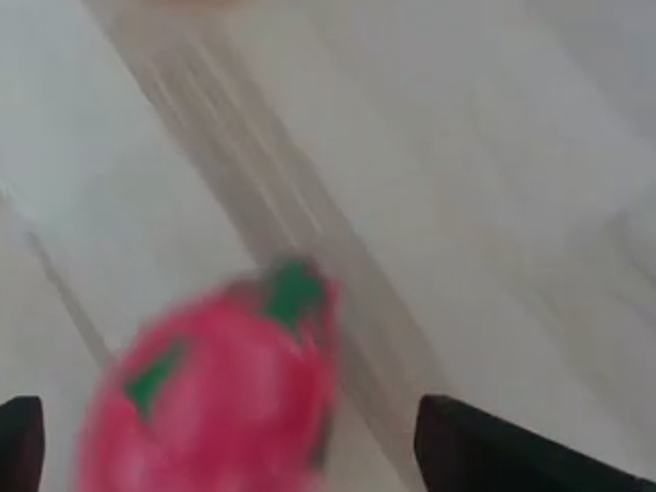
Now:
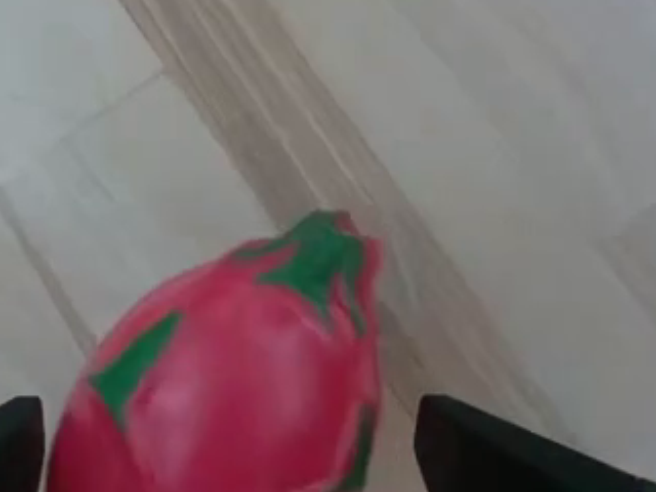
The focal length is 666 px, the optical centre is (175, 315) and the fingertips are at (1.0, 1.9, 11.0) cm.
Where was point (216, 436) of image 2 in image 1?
[216, 431]
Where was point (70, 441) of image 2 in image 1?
[102, 434]
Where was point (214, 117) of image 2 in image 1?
[207, 172]
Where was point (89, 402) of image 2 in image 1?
[120, 405]
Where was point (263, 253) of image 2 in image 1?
[250, 291]
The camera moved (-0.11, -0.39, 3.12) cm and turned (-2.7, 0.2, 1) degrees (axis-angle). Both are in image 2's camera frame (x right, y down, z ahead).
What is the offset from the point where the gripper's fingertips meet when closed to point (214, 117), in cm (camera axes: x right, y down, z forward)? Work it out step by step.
Match in image 1: (207, 172)
Lens distortion: small
Without the rotation = (207, 172) rotated by (2.7, -0.2, -1) degrees = (202, 138)
Parallax in y = 138 − 117 = 21 px
Pixels from centre = 138 − 315 = -177 px
Depth = (focal length × move down − pixels from centre × move ahead) ÷ parallax = (666 × (-0.39) − (-177) × 3.12) ÷ 21 = (-259.74 − (-552.24)) ÷ 21 = 292.5 ÷ 21 = 13.9 cm
Right of the camera = (x − centre x) × depth ÷ focal length = (214 − 175) × 13.9 ÷ 666 = 0.8 cm
Down from the camera = (y − centre y) × depth ÷ focal length = (117 − 315) × 13.9 ÷ 666 = -4.1 cm
From the fingertips = (right, down, depth) − fingertips = (0.8, -4.1, 13.9) − (1.0, 1.9, 11.0) = (-0.2, -6.0, 2.9) cm
Between the fingers? no
